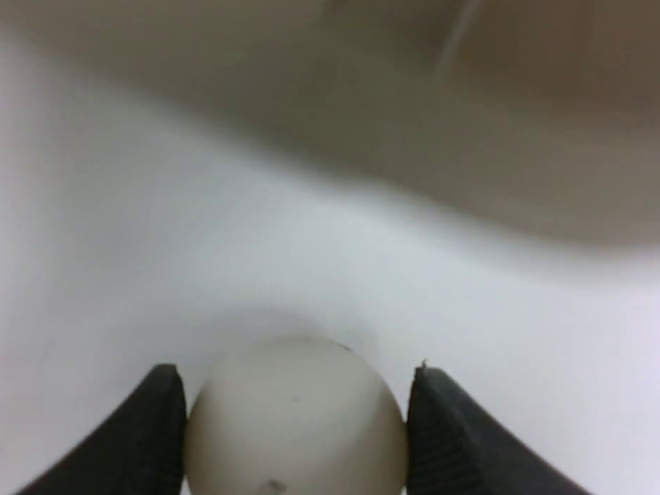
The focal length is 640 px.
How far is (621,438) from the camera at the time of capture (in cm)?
14.6

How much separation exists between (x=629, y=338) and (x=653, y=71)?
71 mm

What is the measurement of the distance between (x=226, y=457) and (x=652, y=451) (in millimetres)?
101

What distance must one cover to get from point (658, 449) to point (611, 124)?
0.256 feet

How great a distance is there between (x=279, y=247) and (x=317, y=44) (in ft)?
0.171

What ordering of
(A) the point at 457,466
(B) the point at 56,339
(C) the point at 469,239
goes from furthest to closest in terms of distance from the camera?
1. (C) the point at 469,239
2. (B) the point at 56,339
3. (A) the point at 457,466

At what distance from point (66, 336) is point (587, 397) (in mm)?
114

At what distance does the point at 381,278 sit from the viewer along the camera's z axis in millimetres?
145

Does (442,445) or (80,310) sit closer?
(442,445)

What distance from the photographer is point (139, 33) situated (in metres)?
0.148

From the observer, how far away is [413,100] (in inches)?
6.21

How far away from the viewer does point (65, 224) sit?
0.134 m

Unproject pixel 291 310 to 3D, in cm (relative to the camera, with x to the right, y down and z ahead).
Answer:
(-0.8, 1.4, 13.9)

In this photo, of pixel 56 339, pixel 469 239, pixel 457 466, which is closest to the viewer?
pixel 457 466

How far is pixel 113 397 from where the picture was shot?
0.128 meters

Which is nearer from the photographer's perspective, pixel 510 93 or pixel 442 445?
pixel 442 445

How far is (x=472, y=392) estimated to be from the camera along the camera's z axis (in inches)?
5.59

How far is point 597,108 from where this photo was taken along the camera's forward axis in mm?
167

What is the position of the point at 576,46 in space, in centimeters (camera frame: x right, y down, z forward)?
(6.3, -5.2, 17.1)

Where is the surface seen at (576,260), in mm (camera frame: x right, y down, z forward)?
(57, 3, 155)

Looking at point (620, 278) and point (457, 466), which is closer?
point (457, 466)

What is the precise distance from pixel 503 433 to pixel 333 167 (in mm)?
76

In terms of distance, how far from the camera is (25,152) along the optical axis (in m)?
0.137
